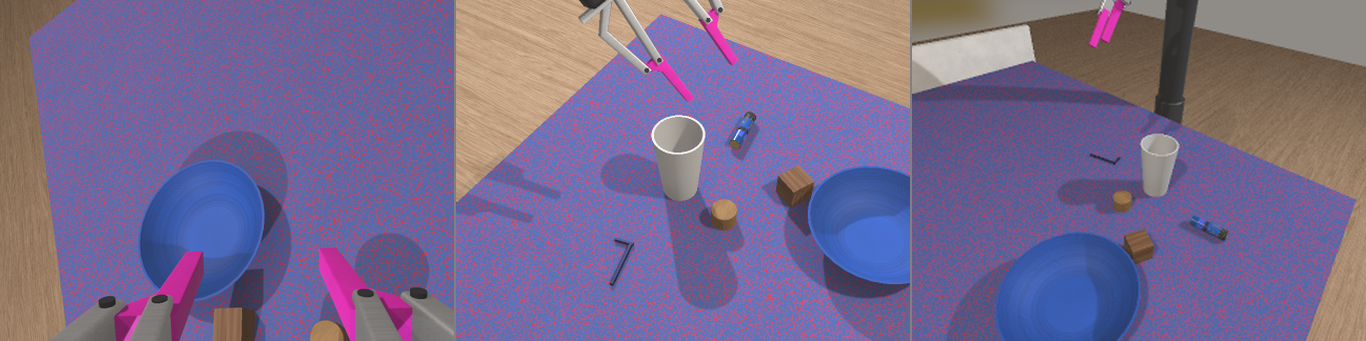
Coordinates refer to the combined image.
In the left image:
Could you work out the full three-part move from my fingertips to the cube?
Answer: left: 1.1 inches / down: 6.3 inches / forward: 9.3 inches
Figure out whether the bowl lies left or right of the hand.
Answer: left
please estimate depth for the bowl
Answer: 20.4 inches
